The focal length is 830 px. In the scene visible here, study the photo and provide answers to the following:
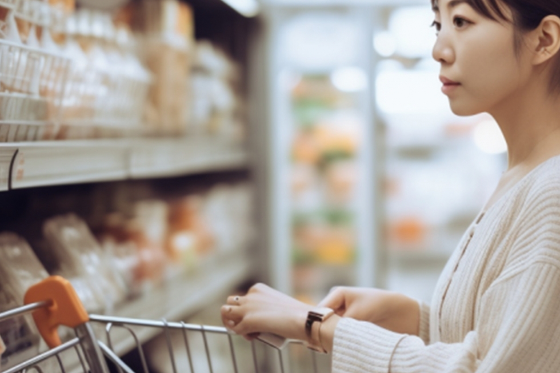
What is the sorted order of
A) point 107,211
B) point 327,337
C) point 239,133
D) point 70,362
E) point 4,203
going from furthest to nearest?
1. point 239,133
2. point 107,211
3. point 4,203
4. point 70,362
5. point 327,337

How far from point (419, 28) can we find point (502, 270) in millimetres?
3653

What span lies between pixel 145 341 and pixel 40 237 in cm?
85

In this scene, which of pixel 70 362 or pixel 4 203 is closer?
pixel 70 362

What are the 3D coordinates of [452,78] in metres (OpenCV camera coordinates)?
(0.28, -0.18, 1.35)

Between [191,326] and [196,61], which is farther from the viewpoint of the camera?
[196,61]

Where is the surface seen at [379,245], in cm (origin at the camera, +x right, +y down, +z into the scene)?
(56, 33, 459)

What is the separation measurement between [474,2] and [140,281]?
5.50 feet

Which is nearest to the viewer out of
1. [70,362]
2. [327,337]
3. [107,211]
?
[327,337]

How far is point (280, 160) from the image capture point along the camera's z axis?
4.45 metres

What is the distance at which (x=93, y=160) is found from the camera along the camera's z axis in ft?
7.06

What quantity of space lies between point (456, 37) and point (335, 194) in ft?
12.1

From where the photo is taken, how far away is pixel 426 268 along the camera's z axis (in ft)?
20.8

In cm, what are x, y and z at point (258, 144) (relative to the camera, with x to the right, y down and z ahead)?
(-11, -22, 441)

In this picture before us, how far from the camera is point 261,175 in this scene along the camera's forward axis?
4.43m

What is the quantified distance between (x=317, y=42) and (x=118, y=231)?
210 cm

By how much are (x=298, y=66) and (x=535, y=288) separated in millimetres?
3511

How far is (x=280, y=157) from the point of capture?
14.6ft

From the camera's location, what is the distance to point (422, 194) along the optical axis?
6354 millimetres

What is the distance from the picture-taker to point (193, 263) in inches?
129

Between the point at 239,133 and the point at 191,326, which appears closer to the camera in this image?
the point at 191,326

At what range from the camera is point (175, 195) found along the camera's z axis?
3916 mm

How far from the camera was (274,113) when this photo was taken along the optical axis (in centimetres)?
439
